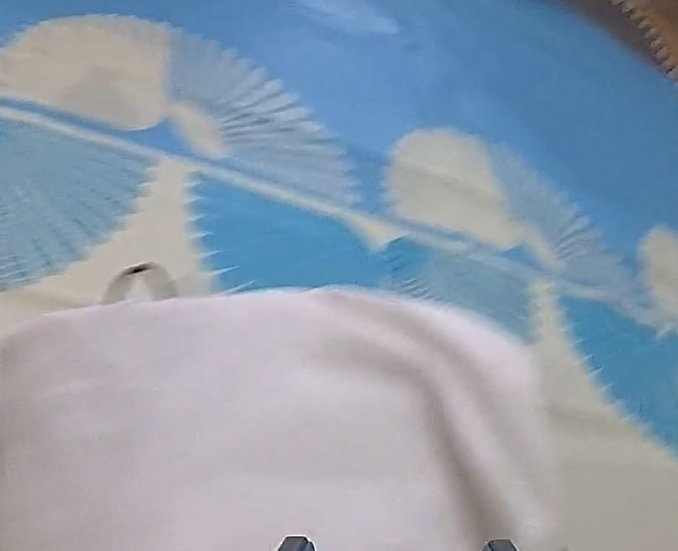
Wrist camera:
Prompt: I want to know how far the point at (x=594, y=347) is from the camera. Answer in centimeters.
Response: 55.3 cm

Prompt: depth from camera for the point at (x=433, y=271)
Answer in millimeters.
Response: 514 mm

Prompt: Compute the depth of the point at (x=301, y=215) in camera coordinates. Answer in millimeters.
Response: 489 mm

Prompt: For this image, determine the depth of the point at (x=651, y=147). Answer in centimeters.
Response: 88.3 cm

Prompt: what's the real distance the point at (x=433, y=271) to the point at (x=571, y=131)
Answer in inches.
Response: 14.5 in

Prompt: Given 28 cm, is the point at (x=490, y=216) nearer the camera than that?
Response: nope

